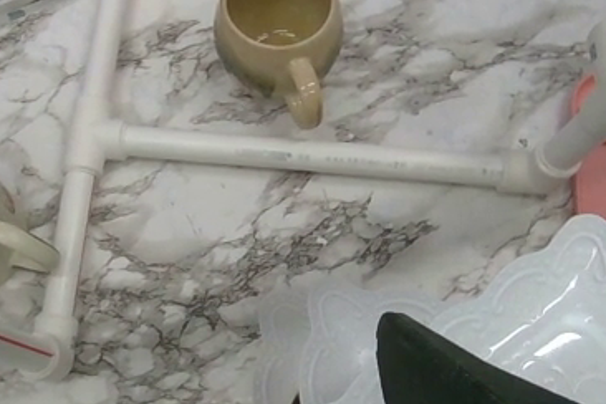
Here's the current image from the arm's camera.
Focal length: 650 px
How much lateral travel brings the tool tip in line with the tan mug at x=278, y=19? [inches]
Right 2.4 inches
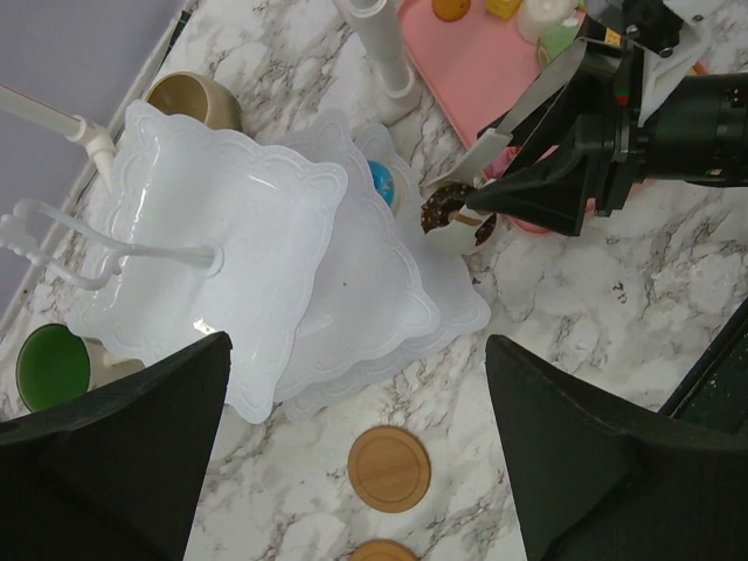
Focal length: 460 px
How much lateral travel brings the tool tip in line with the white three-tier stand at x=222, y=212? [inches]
Left 3.3 inches
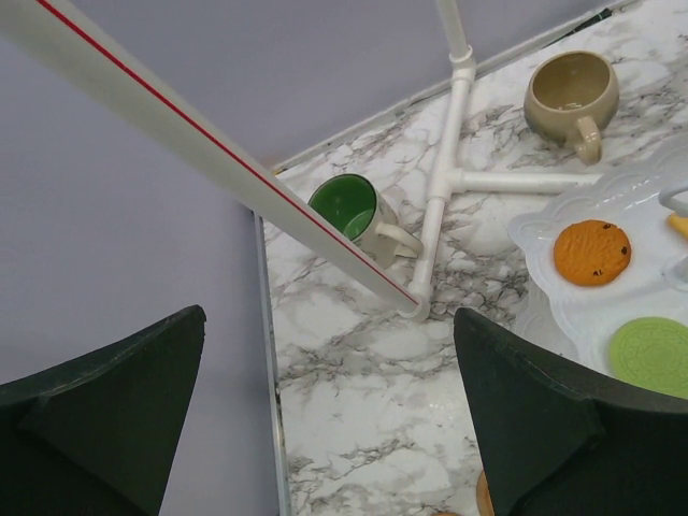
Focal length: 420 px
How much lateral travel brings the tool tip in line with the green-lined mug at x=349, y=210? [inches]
Right 0.4 inches
